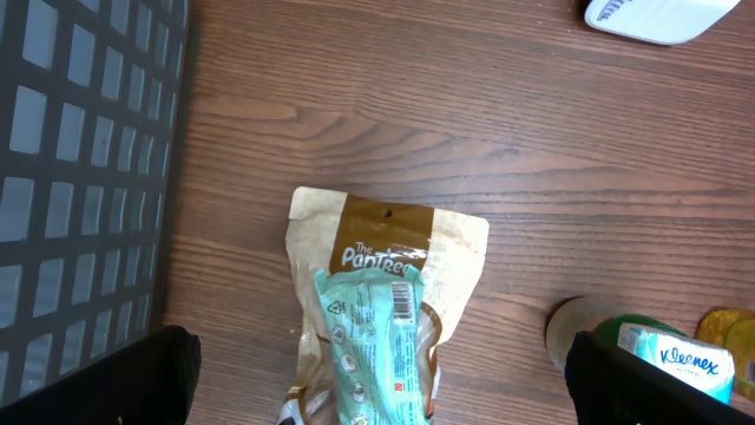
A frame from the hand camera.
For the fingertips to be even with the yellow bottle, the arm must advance 6.1 inches.
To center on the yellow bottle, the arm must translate right.
